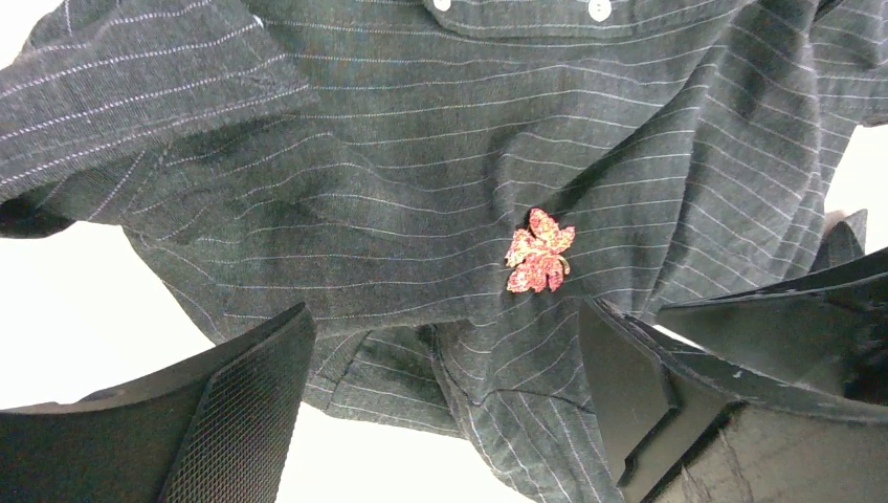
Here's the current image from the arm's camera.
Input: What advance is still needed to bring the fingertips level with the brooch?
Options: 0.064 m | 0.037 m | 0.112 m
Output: 0.064 m
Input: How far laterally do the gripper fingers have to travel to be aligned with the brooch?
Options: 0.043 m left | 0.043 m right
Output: 0.043 m right
